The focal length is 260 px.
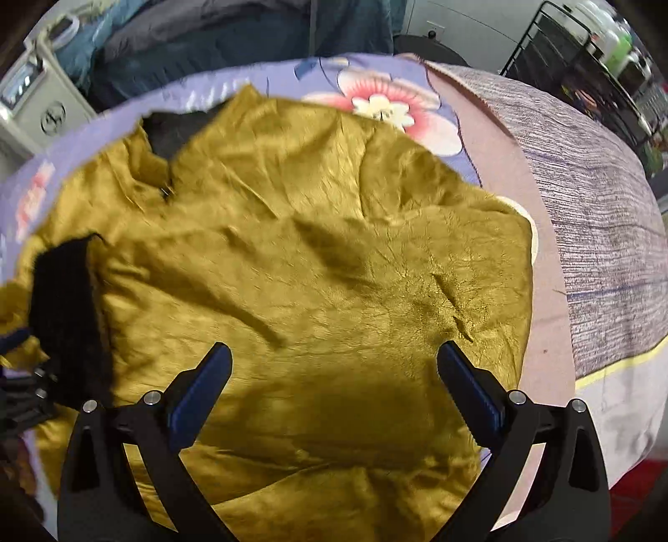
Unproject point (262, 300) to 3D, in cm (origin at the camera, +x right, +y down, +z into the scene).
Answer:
(-4.2, 2.2, 15.6)

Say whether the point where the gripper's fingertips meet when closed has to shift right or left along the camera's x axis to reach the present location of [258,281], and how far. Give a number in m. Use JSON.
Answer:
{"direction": "left", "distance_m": 0.046}

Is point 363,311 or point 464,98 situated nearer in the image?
point 363,311

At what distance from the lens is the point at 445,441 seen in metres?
0.123

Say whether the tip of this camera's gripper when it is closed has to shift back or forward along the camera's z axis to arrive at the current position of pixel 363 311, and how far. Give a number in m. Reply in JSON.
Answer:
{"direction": "forward", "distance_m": 0.027}

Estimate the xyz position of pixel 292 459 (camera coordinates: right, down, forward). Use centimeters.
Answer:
(-2.4, 12.1, 12.6)

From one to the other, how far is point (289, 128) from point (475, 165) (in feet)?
0.600

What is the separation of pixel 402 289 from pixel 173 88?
0.387 metres

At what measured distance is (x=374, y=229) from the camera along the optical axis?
167 millimetres

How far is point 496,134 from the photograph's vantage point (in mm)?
219

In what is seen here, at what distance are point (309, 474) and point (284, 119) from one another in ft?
0.901

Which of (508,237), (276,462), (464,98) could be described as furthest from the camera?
(464,98)

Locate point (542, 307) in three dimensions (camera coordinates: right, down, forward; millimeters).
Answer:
(200, 38, 179)

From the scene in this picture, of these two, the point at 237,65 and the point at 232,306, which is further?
the point at 237,65

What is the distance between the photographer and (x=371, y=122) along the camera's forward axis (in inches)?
8.04

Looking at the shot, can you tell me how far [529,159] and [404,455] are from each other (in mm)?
308

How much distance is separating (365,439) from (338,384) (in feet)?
0.133

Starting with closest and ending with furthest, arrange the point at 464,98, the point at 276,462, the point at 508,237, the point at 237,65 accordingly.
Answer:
1. the point at 276,462
2. the point at 508,237
3. the point at 464,98
4. the point at 237,65

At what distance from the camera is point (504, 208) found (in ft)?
0.568

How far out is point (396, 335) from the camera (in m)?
0.150

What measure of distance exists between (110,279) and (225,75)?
0.953ft

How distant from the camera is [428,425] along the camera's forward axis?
129 mm

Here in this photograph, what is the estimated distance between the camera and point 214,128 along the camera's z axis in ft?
0.650

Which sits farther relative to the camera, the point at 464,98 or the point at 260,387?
the point at 464,98

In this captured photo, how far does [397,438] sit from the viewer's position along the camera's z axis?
12.8 centimetres

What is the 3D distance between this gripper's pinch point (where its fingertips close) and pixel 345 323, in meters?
0.027

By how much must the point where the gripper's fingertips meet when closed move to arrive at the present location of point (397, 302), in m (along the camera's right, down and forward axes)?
(0.041, -0.014, 0.027)
